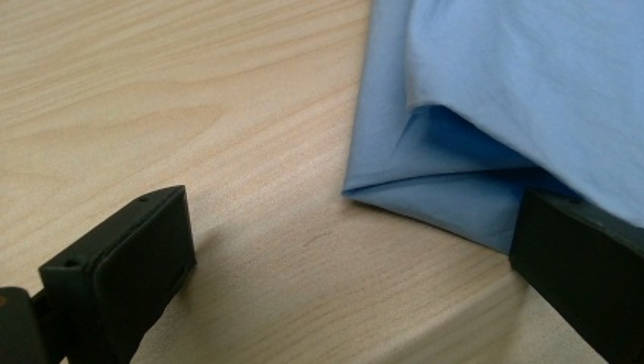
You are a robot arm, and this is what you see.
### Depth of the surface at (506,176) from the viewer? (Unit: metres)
Approximately 0.094 metres.

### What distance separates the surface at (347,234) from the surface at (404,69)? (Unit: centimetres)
Approximately 5.7 centimetres.

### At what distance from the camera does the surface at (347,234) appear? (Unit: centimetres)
10.2 centimetres.

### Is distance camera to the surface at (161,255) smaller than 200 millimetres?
Yes

